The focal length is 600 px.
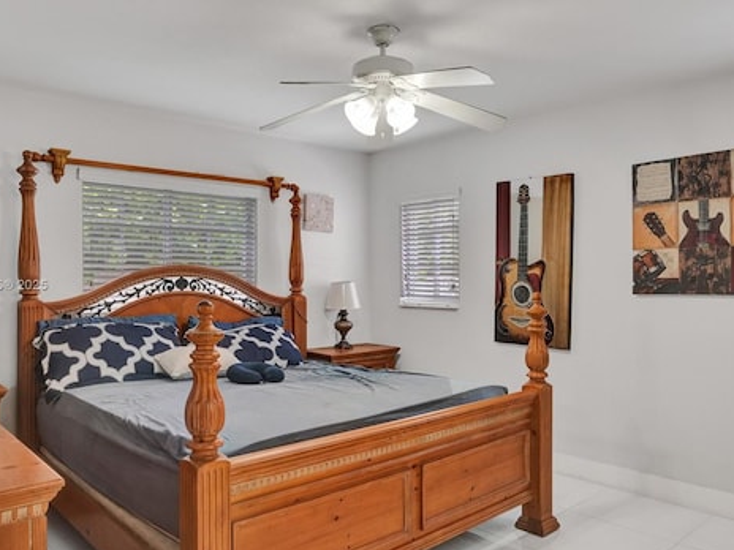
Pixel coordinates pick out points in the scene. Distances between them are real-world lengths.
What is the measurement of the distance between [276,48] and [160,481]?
212cm

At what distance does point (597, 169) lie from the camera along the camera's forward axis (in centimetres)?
406

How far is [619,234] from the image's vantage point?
394 centimetres

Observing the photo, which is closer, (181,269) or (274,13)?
(274,13)

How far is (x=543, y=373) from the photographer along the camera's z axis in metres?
3.29

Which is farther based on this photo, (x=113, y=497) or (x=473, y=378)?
(x=473, y=378)

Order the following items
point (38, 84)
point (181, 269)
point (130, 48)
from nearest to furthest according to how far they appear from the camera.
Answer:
point (130, 48), point (38, 84), point (181, 269)

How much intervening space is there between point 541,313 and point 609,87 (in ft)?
5.13

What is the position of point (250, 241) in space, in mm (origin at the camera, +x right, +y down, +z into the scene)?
(-927, -269, 4788)

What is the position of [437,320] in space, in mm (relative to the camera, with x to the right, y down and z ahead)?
(582, 377, 5031)

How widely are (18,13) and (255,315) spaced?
2.59m

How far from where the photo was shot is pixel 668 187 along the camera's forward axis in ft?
12.2

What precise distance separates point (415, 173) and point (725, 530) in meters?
3.35

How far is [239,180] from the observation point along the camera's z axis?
4658 millimetres

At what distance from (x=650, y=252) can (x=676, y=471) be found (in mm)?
1336

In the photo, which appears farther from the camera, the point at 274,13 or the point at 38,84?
the point at 38,84

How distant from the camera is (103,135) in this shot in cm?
400

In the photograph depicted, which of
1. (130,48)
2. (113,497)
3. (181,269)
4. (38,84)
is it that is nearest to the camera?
(113,497)

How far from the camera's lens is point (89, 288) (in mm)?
3946

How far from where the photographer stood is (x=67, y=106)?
386 cm

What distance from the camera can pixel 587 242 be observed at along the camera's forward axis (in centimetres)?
410

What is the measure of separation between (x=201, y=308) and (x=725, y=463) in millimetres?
3156

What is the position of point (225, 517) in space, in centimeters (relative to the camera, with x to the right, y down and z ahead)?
(-47, 80, 196)
